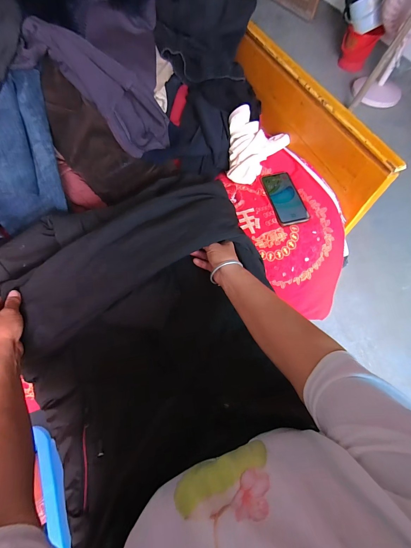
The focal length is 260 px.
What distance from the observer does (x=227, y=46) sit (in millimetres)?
737

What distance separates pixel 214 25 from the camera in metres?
0.694

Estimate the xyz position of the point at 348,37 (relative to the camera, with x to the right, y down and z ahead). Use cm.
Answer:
(96.7, -160.3, 175.2)

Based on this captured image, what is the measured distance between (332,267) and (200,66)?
658 millimetres

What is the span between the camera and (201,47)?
2.328 ft

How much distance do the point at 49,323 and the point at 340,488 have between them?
43.8 cm

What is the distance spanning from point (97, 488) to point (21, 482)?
16.2 cm

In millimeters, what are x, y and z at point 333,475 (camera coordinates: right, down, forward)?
(108, 170, 218)

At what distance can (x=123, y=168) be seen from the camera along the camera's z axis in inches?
26.41

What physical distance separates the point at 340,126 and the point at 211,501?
664 millimetres

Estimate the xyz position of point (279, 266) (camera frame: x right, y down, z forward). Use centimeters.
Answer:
(16.9, -1.7, 59.1)

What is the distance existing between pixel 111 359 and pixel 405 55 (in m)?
2.200

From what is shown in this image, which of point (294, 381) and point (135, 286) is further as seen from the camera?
point (135, 286)

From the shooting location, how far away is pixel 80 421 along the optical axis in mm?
458

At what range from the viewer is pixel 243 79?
0.773 m

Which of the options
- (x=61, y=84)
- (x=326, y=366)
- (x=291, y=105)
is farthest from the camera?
(x=291, y=105)

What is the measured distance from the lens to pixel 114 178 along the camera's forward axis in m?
0.665

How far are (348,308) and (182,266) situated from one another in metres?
0.867

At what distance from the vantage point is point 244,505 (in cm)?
23.4

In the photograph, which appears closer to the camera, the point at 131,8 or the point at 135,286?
the point at 135,286

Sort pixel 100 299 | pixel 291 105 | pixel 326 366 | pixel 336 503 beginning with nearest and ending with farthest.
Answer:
pixel 336 503
pixel 326 366
pixel 100 299
pixel 291 105

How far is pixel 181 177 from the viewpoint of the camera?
62.4 centimetres

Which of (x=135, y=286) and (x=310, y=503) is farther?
(x=135, y=286)
